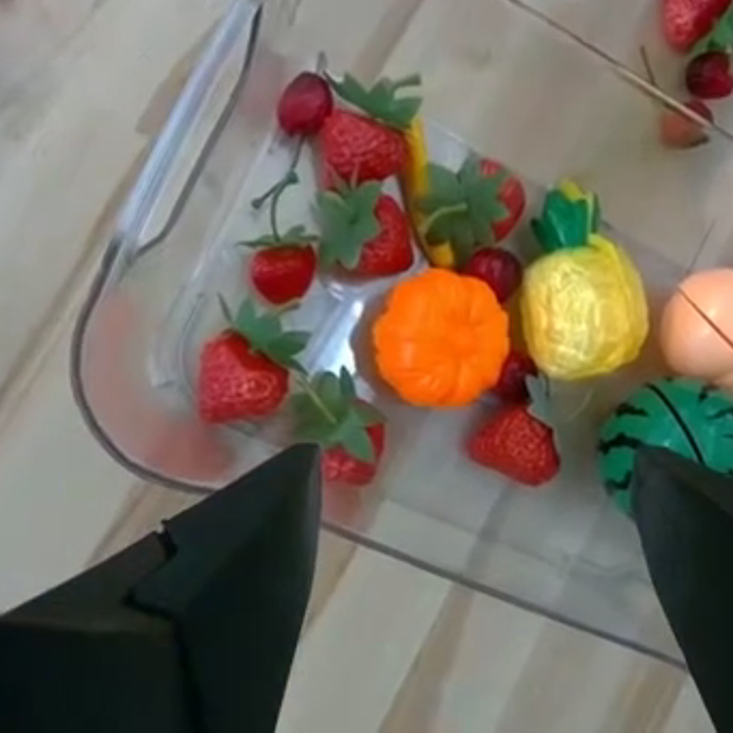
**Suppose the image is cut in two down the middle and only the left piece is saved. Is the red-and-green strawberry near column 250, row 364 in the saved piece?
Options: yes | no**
yes

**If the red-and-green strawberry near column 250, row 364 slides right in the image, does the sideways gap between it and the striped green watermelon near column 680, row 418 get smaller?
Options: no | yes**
yes

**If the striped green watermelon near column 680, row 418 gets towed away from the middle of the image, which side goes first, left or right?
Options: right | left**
right

